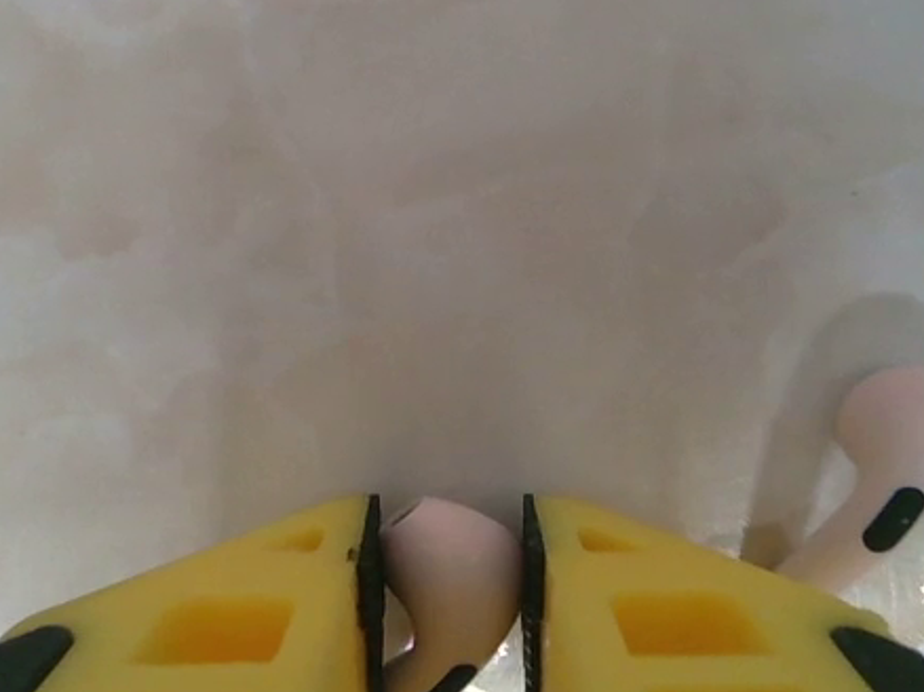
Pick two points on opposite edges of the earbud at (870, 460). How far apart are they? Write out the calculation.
True size ≈ 1.4 cm
Opposite edges: (837, 415), (915, 520)
Apparent size = √((915 - 837)² + (520 - 415)²) = 131 px
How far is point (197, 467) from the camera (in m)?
0.09
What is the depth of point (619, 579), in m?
0.07
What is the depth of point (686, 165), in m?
0.09
